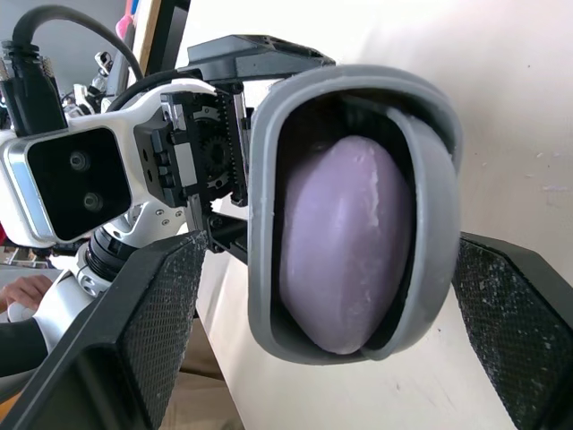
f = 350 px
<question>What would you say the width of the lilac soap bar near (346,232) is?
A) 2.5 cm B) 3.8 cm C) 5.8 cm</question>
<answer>A</answer>
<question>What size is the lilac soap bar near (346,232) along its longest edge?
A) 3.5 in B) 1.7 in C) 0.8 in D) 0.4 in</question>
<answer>B</answer>
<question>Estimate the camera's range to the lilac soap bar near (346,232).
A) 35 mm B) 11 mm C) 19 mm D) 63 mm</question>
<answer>D</answer>
